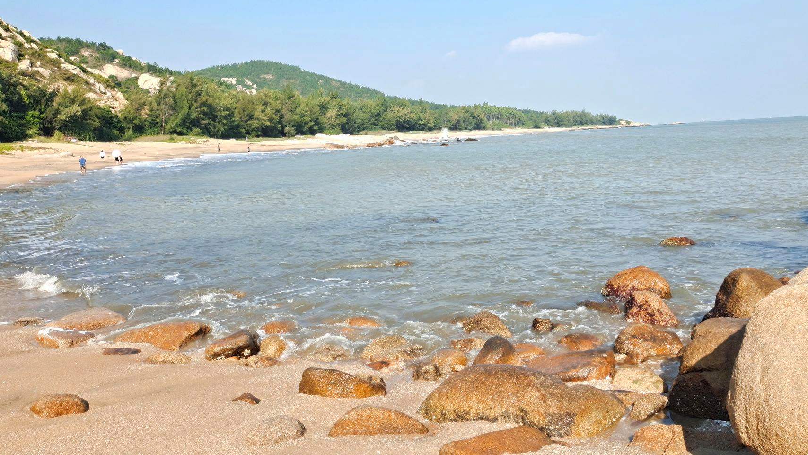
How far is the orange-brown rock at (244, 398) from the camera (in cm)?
682.8
